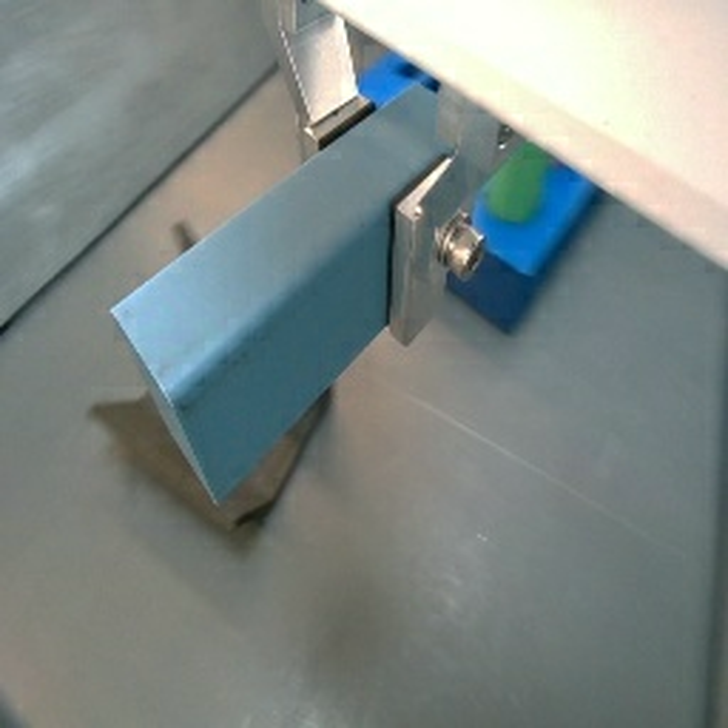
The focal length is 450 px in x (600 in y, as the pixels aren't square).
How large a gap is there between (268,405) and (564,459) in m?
0.252

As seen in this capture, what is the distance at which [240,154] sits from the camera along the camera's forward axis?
468mm

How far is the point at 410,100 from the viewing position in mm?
124

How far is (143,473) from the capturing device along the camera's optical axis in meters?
0.302

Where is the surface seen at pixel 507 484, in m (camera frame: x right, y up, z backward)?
(0.099, -0.059, -0.289)

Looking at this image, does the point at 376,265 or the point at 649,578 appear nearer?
the point at 376,265

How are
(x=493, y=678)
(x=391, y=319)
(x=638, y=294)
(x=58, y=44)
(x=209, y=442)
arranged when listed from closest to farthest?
(x=209, y=442) → (x=391, y=319) → (x=493, y=678) → (x=638, y=294) → (x=58, y=44)

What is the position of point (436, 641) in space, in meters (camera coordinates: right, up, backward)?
(0.045, -0.117, -0.248)

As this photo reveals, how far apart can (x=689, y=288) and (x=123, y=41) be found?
55.1cm

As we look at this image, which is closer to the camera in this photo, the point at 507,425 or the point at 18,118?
the point at 507,425

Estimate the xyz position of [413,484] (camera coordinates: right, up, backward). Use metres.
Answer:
(0.038, -0.060, -0.292)

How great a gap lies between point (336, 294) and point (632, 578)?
0.251 meters

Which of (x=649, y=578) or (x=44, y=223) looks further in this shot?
(x=44, y=223)

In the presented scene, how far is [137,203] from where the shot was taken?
437mm

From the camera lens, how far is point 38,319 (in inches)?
14.52

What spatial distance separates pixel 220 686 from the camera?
0.241 meters

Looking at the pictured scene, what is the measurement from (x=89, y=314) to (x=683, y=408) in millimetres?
464

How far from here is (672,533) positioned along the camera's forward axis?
10.65 inches

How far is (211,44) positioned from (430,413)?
1.353 ft

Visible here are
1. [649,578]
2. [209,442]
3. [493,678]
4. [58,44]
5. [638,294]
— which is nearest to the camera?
[209,442]

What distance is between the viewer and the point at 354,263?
107mm

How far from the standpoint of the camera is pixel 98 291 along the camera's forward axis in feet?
1.253

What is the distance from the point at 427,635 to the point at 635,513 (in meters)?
0.146
